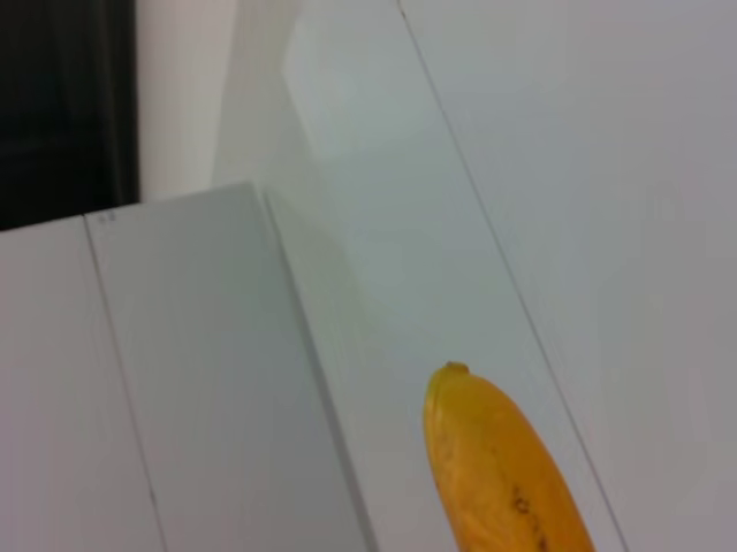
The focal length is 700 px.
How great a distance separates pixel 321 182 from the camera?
4.013 ft

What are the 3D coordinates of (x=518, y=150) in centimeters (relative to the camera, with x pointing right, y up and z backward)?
(13.5, 12.2, -65.9)

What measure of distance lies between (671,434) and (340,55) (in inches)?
25.85

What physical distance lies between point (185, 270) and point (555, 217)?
1065 millimetres

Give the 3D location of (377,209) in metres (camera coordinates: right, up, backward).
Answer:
(0.002, 0.097, -0.968)

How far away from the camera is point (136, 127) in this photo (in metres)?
3.235

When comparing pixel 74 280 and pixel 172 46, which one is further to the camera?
pixel 172 46

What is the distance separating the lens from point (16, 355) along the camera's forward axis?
1.415 meters

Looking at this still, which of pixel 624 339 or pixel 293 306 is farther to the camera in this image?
pixel 293 306

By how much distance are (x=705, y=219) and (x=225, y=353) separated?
1156 mm

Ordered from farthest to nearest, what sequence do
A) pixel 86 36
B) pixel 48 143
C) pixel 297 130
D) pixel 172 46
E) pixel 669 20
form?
pixel 48 143
pixel 86 36
pixel 172 46
pixel 297 130
pixel 669 20

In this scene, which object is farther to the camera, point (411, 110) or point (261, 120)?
point (261, 120)

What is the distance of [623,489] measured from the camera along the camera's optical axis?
25.04 inches

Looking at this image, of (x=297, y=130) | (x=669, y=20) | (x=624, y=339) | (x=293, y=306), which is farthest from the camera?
(x=293, y=306)

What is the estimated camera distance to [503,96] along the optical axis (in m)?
0.663

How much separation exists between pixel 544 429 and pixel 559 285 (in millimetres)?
168

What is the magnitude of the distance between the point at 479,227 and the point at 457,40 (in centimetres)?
19.2

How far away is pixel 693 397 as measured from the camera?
0.537 m

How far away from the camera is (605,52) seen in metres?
0.540

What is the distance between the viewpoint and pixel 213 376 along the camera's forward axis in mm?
1470

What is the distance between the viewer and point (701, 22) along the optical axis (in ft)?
1.510

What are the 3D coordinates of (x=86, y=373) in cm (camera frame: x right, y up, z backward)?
(-58.8, -19.2, -143.0)

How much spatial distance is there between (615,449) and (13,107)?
3.838 m
